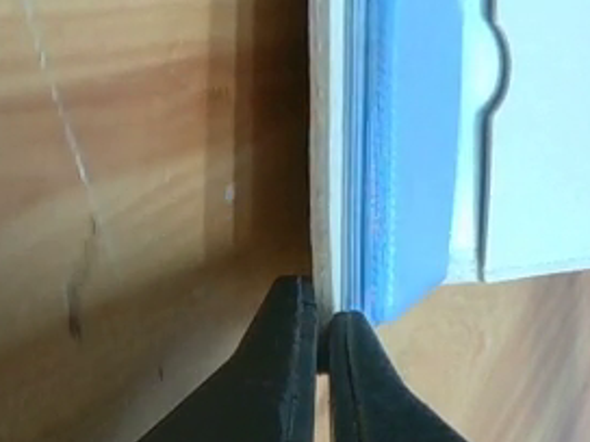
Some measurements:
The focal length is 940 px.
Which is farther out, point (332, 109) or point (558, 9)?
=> Point (558, 9).
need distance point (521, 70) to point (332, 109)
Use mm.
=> Around 86 millimetres.
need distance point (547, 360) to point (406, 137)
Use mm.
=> Around 248 millimetres.
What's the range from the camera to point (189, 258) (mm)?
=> Around 141 millimetres.
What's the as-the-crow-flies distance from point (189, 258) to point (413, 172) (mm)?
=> Around 54 millimetres.
